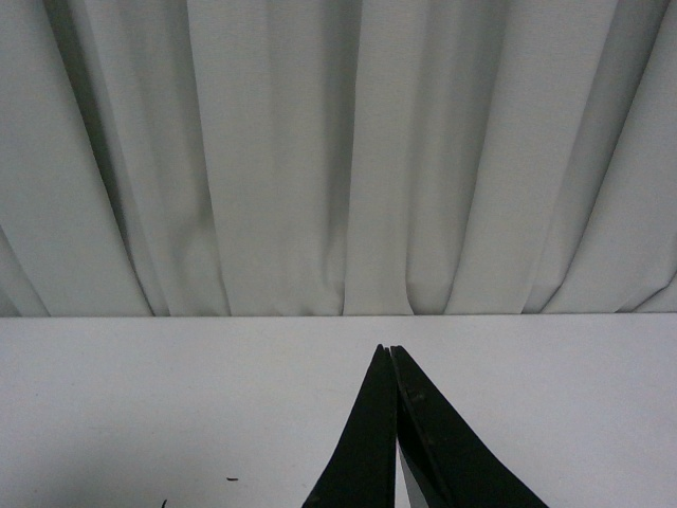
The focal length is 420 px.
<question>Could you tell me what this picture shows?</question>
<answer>A black gripper points out over a plain white surface with a couple of small dark marks on it, and a pale pleated curtain hangs behind.</answer>
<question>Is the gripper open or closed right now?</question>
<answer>It looks closed, with its tips together.</answer>
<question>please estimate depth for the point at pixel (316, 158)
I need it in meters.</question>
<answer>about 0.399 m</answer>
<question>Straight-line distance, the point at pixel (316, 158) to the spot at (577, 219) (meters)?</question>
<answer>about 0.281 m</answer>
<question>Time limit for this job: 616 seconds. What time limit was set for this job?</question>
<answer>616 seconds</answer>
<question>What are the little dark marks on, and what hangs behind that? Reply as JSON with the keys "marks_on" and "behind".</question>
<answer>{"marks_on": "white surface", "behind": "pale curtain"}</answer>
